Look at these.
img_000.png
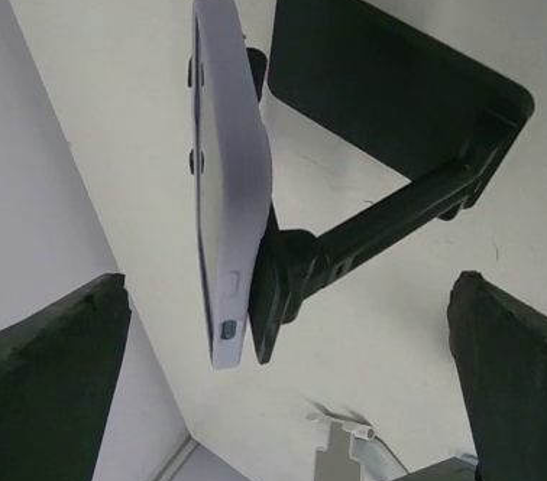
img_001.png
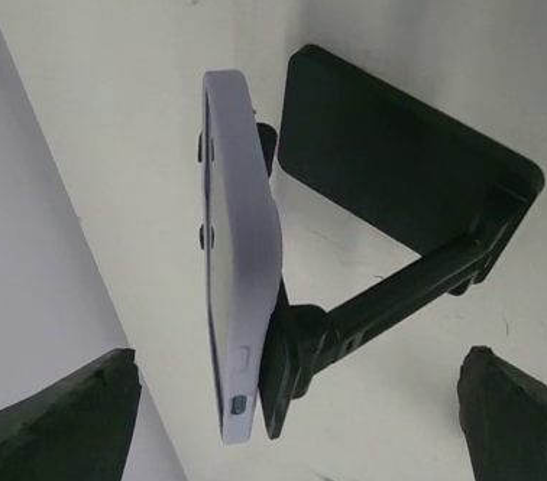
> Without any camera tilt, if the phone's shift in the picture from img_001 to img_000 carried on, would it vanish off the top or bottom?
top
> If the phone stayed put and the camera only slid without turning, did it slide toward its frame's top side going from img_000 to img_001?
yes
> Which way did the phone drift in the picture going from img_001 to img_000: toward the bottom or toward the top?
toward the top
